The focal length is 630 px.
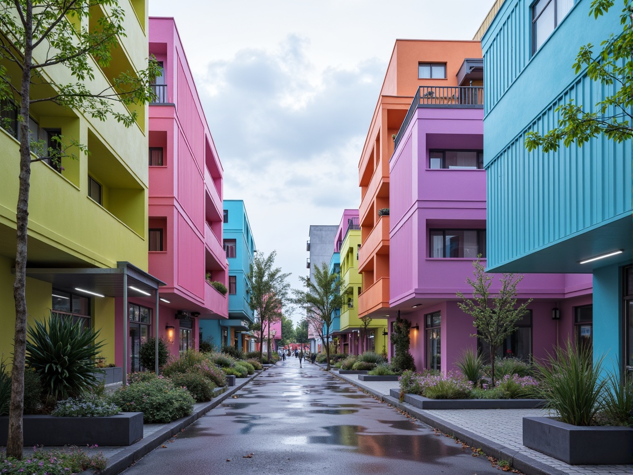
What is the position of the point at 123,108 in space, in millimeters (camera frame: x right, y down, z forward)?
(-5296, -3528, 17232)

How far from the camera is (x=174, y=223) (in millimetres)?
22060

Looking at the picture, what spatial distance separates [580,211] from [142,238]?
13.2 meters

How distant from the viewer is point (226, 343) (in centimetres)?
5562

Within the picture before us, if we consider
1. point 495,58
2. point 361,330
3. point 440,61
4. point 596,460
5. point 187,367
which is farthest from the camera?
point 361,330

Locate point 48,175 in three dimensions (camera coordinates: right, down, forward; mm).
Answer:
(-4906, -1142, 11521)

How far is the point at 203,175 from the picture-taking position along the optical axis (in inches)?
1191

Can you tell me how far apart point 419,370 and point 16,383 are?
23921 mm

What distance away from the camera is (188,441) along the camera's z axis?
1095 cm

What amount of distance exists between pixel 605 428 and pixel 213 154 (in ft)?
100

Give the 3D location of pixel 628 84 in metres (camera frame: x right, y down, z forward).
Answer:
(3.94, -1.93, 7.95)

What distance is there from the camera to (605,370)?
40.4ft

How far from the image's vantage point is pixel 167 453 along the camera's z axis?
9.76 metres

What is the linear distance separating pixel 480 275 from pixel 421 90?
11.6m

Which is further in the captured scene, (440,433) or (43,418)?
(440,433)

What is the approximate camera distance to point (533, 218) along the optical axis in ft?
42.1

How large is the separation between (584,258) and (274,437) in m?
7.21

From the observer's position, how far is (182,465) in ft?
29.0

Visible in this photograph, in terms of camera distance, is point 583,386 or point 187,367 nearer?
point 583,386

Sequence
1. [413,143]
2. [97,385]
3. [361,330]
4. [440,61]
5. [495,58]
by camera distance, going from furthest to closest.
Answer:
[361,330] → [440,61] → [413,143] → [495,58] → [97,385]

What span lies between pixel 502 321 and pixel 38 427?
12.1 meters

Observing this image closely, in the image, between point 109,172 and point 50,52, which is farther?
point 109,172

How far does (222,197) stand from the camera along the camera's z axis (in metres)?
42.6
